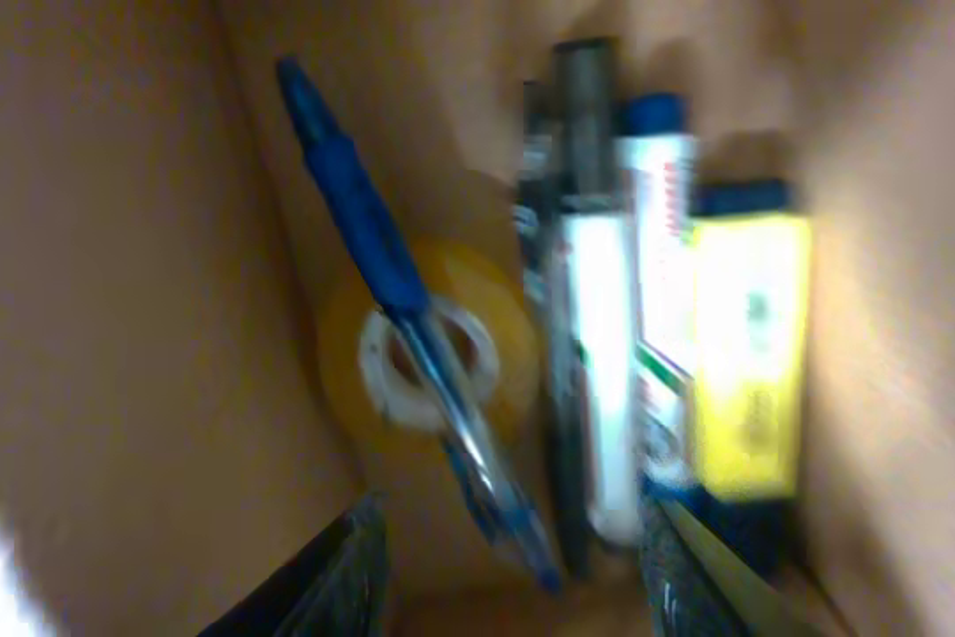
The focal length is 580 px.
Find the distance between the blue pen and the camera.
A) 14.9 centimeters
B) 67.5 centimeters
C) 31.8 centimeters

A) 14.9 centimeters

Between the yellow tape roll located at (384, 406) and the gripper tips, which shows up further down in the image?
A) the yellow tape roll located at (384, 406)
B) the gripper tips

B) the gripper tips

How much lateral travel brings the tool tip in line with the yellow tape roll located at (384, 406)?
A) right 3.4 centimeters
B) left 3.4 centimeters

B) left 3.4 centimeters

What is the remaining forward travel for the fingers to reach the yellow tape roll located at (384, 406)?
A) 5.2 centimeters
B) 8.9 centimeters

A) 5.2 centimeters

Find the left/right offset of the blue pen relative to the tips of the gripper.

left 0.5 centimeters

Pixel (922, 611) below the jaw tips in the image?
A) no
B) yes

B) yes

